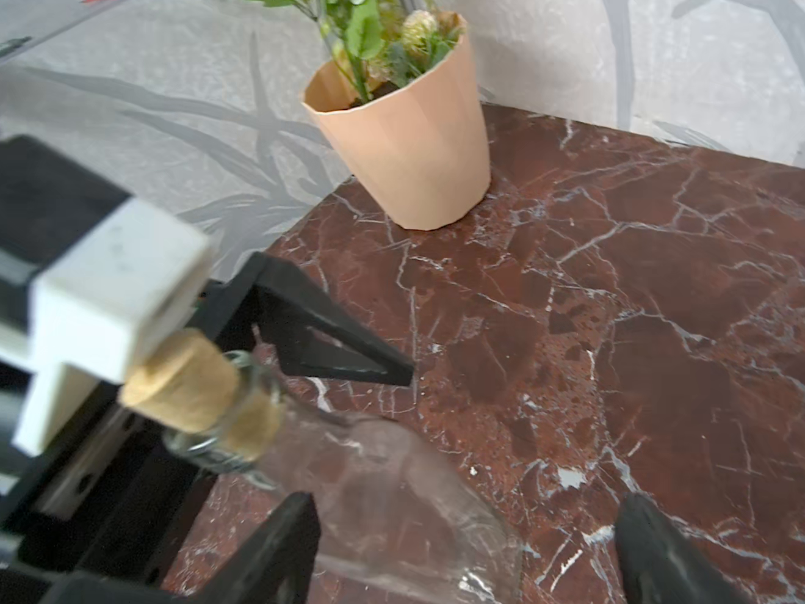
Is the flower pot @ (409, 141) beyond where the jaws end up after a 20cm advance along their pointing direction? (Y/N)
Y

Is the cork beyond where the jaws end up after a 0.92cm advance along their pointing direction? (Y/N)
Y

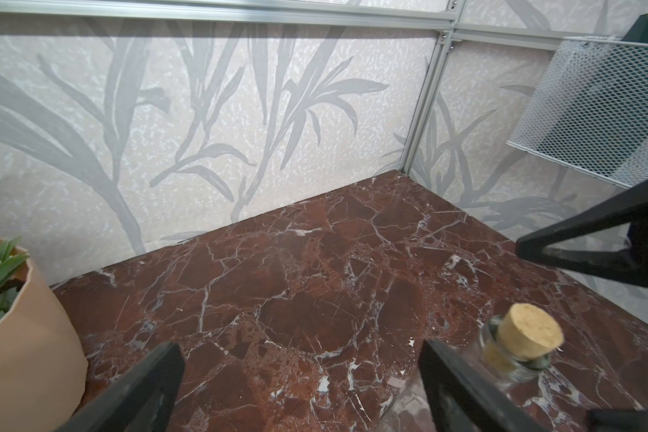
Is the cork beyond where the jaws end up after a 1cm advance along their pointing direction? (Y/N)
Y

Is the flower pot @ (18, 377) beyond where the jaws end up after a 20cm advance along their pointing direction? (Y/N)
N

